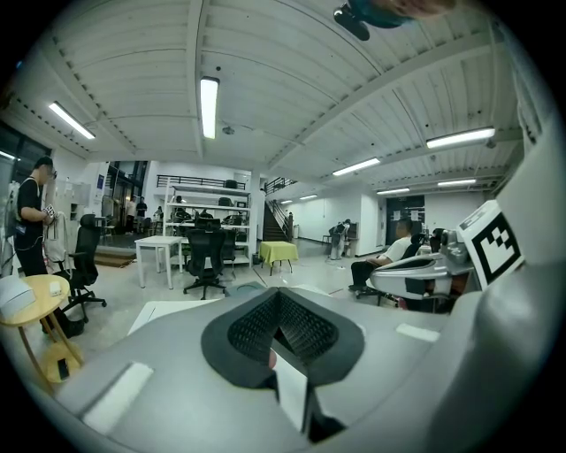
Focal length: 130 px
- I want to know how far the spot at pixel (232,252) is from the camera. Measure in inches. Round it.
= 92
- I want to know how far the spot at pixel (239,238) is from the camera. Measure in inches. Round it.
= 123
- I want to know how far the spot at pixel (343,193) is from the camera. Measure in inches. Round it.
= 192
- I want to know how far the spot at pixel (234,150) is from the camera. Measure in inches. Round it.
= 115
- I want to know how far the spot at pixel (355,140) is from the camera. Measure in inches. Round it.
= 86
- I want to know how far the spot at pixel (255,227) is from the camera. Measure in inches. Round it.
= 137
